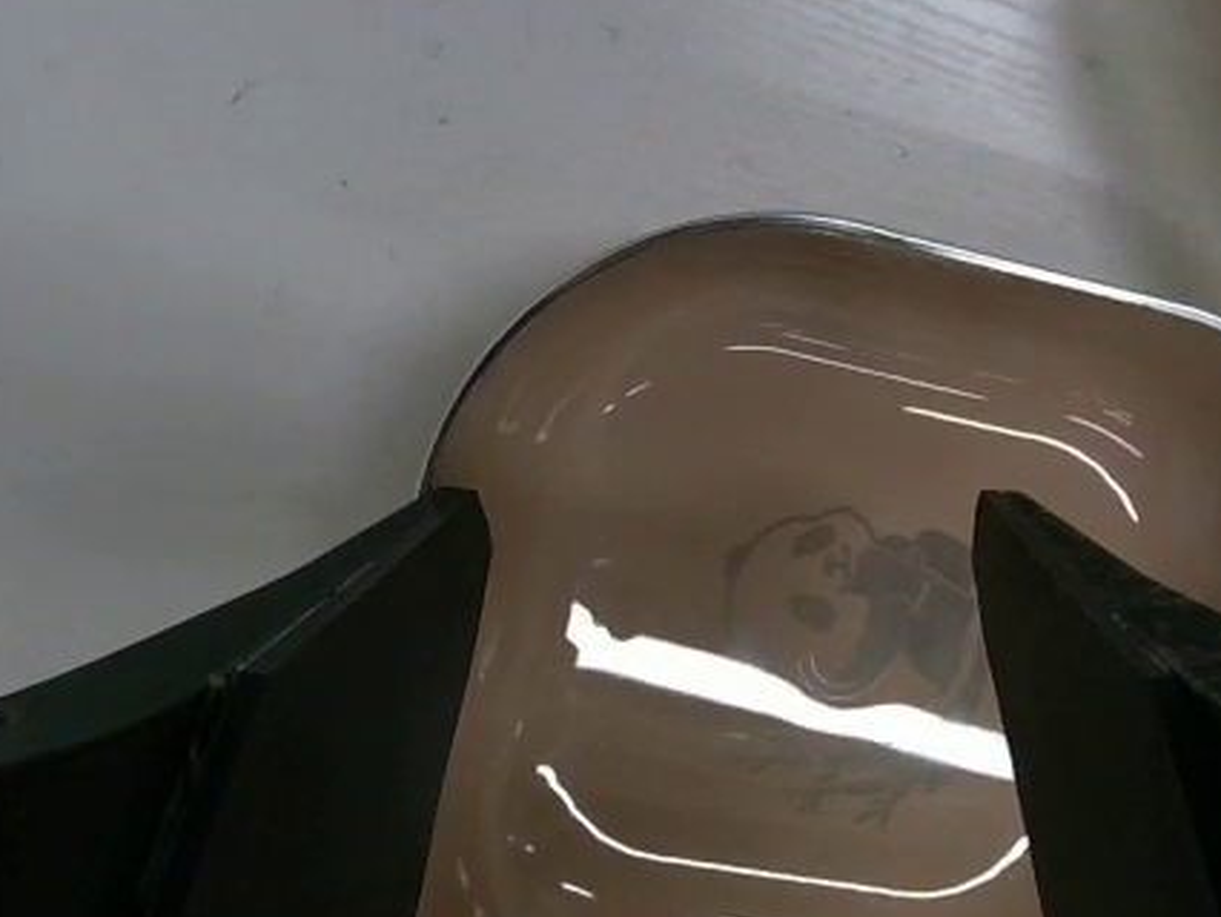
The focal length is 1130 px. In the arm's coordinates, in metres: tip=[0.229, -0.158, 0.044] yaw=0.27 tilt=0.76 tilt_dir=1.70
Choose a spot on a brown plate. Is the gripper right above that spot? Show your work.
Brown plate: pixel (789, 362)
Going straight down, the gripper lands at: (706, 471)
Gap right in the image ≈ 0.013 m
Gap up in the image ≈ 0.017 m
Image right, in the arm's axes = (cos(yaw), sin(yaw)) = (cos(0.27), sin(0.27)) = (0.964, 0.267)
Image up, in the arm's axes = (-sin(yaw), cos(yaw)) = (-0.267, 0.964)
Move = gap right * image right + gap up * image up = 0.013 * (0.964, 0.267) + 0.017 * (-0.267, 0.964) = (0.008, 0.020) m
Goal = tip + move = (0.229, -0.158) + (0.008, 0.020) = (0.237, -0.138) m
Length of the move = sqrt(0.008^2 + 0.020^2) = 0.022 m
Lined up (within 0.02 m)? 0.022 >= 0.02, so no
